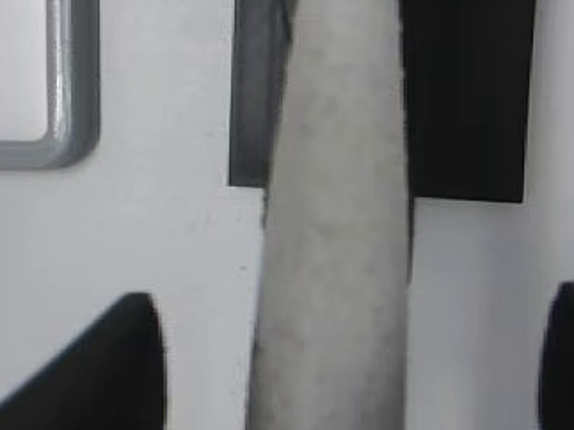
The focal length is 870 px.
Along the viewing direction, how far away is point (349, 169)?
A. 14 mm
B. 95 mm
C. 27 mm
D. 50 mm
B
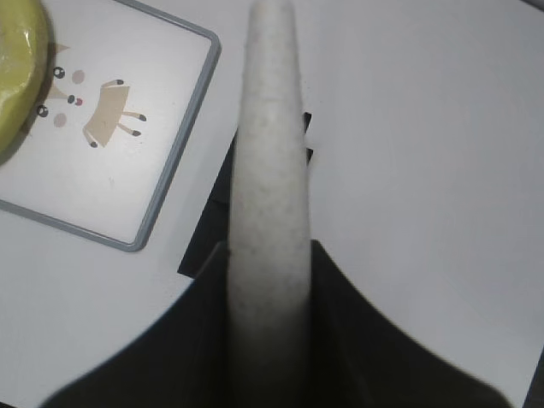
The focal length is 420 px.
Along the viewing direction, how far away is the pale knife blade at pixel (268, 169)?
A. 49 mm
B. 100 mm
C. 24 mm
B
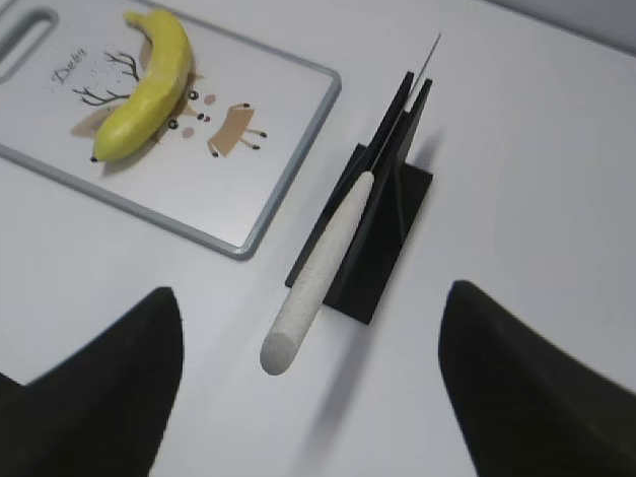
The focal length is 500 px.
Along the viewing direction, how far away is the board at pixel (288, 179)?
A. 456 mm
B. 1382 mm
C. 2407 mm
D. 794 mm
A
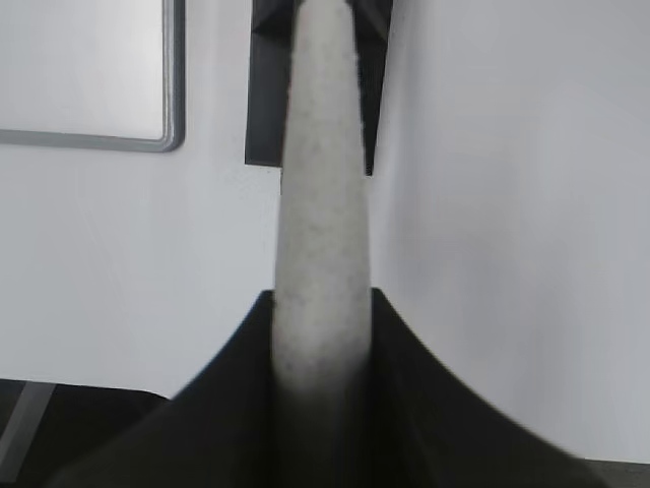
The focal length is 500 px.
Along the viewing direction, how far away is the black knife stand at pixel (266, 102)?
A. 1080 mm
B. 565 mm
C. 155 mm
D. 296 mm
D
